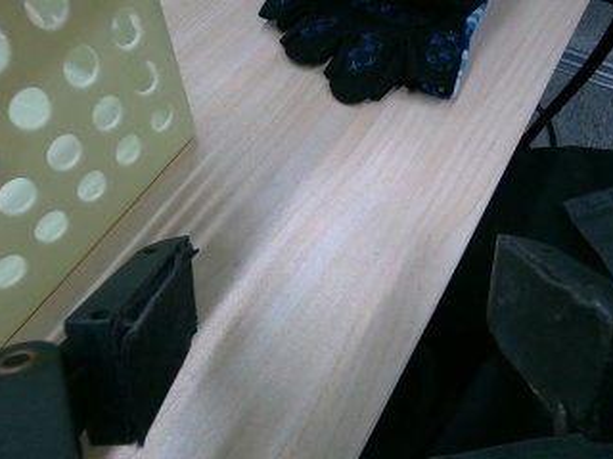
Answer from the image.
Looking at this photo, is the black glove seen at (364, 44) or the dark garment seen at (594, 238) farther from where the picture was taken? The dark garment.
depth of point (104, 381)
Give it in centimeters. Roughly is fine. 6 centimeters.
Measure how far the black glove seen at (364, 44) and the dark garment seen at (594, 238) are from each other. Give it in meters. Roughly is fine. 0.16 meters.
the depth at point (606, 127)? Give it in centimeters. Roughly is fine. 103 centimeters.
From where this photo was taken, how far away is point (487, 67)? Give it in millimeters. 169 millimeters.
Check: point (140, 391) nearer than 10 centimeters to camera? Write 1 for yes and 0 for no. 1
